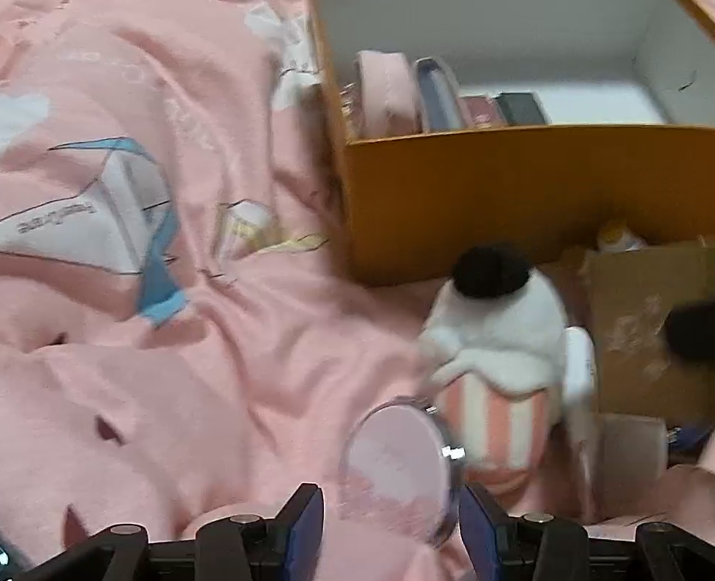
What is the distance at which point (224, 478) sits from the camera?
211 millimetres

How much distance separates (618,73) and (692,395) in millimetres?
422

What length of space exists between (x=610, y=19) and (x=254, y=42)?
304 millimetres

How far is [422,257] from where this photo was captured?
1.017 feet

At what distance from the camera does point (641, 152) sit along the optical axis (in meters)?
0.256

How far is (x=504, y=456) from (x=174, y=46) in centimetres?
34.0

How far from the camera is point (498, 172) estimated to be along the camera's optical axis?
0.260 m

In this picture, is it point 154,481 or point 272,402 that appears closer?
point 154,481

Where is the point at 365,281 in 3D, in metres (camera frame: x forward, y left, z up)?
(0.321, -0.004, 0.005)

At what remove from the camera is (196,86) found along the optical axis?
347mm

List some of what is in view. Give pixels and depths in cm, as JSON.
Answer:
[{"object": "orange box", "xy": [568, 204], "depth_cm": 28.6}, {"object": "white plush toy", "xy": [498, 347], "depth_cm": 22.7}, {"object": "pink bedspread", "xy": [115, 347], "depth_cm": 21.0}, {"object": "round pink compact", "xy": [398, 476], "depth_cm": 21.4}, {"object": "brown cardboard carton", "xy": [629, 334], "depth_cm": 15.0}]

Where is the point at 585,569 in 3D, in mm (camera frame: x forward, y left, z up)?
(72, -36, -43)

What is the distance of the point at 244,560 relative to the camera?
0.080 m

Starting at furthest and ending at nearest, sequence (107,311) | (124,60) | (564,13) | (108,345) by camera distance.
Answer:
(564,13) → (124,60) → (107,311) → (108,345)

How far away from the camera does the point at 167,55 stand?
346mm

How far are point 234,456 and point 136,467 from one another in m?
0.078

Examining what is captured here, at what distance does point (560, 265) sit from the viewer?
324mm

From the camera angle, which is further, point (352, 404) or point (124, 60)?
point (124, 60)
